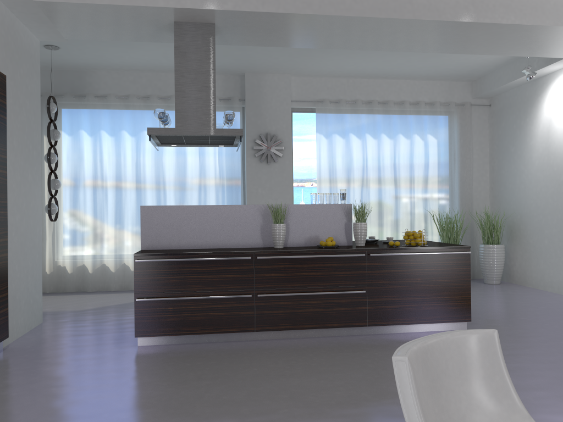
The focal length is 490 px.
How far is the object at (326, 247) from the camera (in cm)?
496.5
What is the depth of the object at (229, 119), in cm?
530.5
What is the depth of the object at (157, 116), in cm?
515.7
